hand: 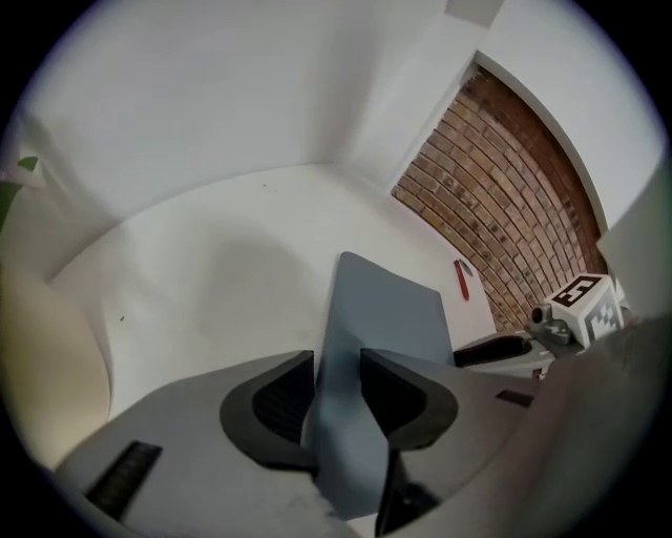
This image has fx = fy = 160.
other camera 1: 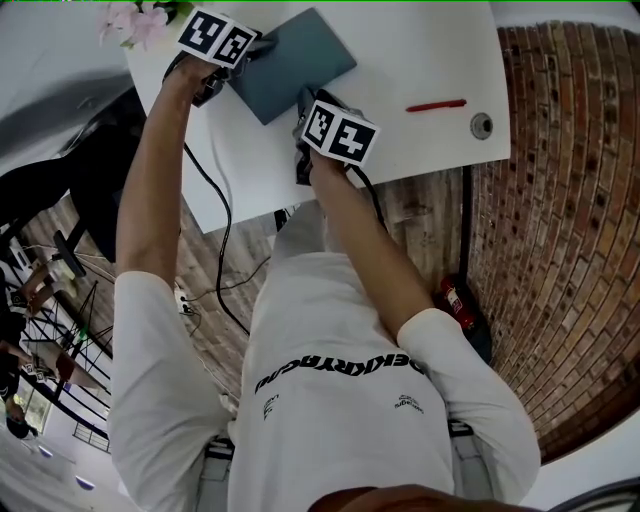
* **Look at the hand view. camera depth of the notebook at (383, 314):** 0.134 m.
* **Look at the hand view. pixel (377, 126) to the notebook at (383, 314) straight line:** 0.637 m.
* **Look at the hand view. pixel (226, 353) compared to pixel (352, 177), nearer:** Pixel (226, 353).
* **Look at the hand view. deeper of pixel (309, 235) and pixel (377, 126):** Pixel (377, 126).
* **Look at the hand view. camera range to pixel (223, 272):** 0.108 m.
